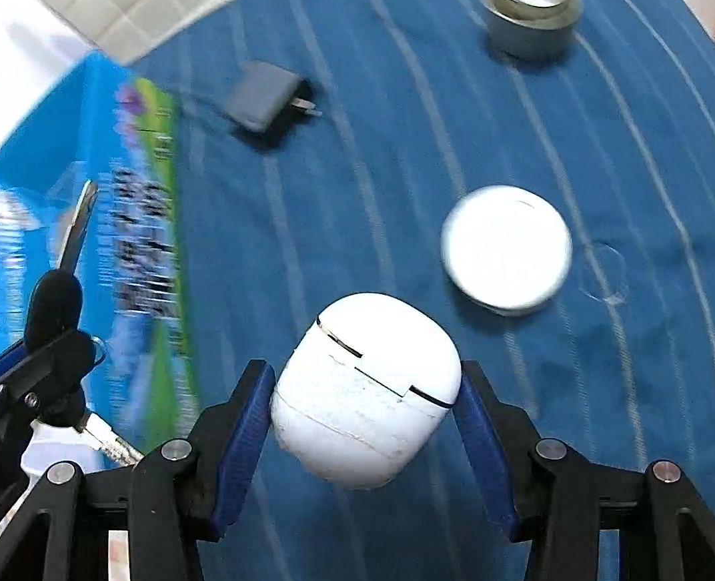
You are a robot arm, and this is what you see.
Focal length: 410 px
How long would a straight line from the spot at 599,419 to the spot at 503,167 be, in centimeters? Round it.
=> 17 cm
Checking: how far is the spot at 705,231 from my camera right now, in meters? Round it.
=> Looks like 0.19 m.
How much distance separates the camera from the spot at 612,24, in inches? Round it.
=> 9 in from the camera.
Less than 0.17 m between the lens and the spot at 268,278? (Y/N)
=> N
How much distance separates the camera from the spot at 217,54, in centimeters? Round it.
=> I'd estimate 34 cm.
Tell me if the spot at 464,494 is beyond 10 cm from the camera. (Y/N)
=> Y
